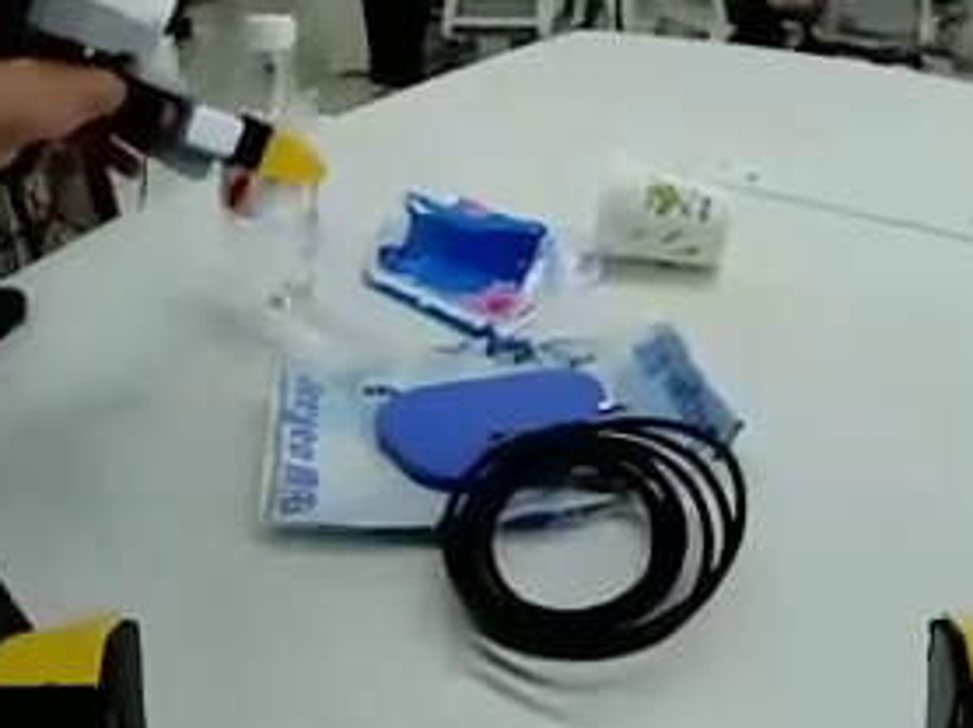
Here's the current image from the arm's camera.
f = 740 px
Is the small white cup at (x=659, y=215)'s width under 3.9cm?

no

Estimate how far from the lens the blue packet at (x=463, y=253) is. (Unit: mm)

around 476mm

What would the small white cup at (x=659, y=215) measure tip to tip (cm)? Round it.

around 9cm

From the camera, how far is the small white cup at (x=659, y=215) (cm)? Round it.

around 46cm

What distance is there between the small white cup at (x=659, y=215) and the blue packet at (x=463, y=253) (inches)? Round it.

around 5in

